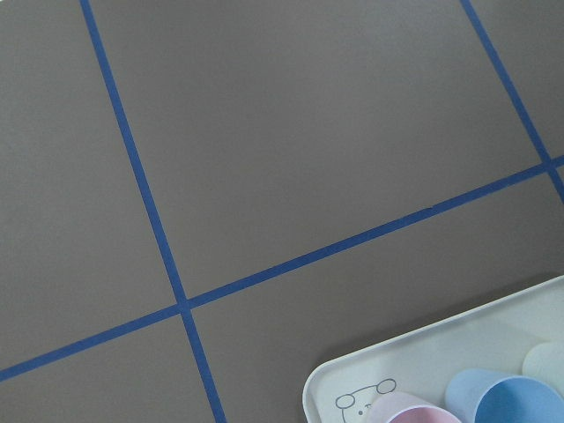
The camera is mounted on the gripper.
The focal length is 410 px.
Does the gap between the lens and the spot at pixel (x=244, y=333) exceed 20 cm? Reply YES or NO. YES
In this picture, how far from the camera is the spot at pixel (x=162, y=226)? 41.5 cm
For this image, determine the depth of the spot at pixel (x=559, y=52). 44.5 cm
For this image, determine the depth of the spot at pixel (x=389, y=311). 39.9 cm
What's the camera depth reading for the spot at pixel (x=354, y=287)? 40.3 cm
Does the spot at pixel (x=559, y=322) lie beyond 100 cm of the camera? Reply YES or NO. NO
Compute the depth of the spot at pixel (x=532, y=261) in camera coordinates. 40.6 cm
